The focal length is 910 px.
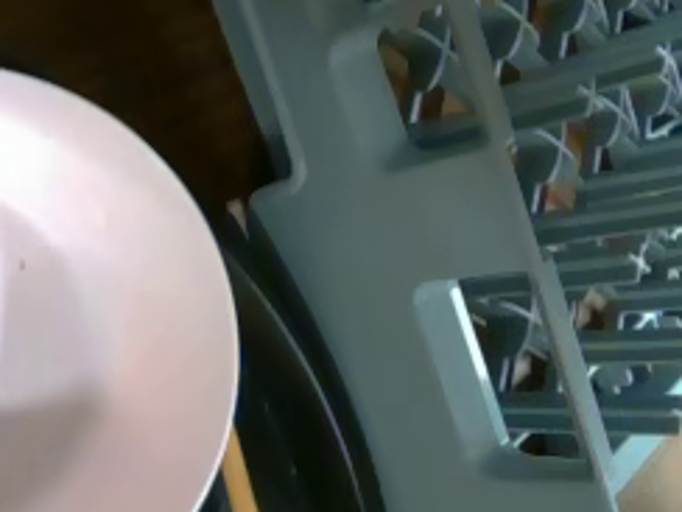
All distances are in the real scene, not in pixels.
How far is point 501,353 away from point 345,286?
0.101 m

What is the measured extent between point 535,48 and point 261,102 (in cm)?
14.9

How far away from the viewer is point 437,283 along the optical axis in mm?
254

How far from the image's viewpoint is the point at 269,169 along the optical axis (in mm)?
302

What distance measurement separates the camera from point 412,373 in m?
0.270

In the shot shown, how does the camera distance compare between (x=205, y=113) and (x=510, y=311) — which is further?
(x=510, y=311)

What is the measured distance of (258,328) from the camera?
276mm

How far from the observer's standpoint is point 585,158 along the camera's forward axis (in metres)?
0.411

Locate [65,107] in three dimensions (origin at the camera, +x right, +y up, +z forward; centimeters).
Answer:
(-5.9, 3.2, 20.2)

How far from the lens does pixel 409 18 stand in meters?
0.238

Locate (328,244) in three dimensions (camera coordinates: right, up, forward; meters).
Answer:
(-0.003, 0.003, 0.272)

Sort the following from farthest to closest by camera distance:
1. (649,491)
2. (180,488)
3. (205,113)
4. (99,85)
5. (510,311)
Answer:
(649,491) → (510,311) → (205,113) → (99,85) → (180,488)

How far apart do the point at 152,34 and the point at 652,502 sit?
0.328 m

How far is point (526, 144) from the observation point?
37.7 centimetres

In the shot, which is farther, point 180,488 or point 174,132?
point 174,132

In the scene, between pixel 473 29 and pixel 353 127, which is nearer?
pixel 473 29

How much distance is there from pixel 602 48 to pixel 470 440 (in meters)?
0.232

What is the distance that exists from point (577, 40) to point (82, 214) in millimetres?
281

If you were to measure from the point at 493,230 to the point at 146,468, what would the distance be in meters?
0.105

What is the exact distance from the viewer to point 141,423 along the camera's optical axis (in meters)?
0.233

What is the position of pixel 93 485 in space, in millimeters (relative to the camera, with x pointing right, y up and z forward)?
(-60, -57, 227)

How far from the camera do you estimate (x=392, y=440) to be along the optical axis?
0.285m

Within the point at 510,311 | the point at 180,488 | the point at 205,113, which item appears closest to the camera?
the point at 180,488
